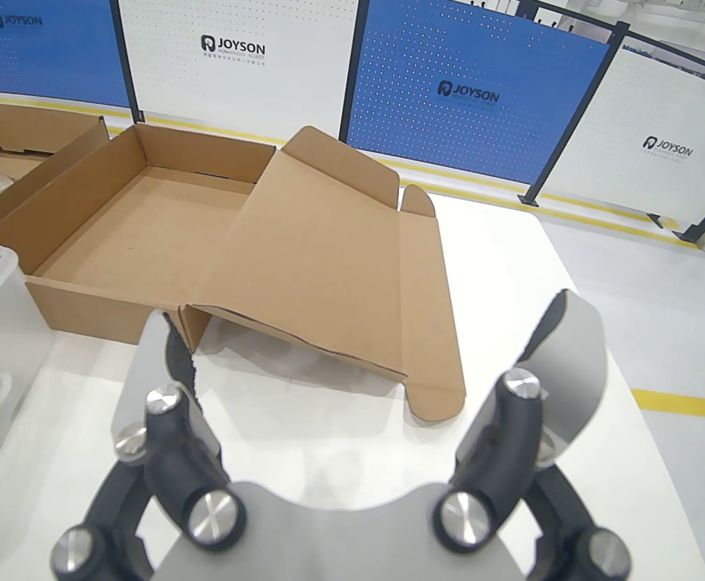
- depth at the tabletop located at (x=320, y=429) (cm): 27.7
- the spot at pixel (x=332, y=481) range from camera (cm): 25.1
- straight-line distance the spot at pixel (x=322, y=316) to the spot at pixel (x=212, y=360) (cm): 11.0
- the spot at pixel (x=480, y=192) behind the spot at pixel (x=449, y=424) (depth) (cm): 213.5
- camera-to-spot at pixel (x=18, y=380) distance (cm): 24.0
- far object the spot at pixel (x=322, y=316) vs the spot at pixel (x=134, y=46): spot at pixel (x=134, y=46)
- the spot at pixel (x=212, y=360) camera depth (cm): 30.4
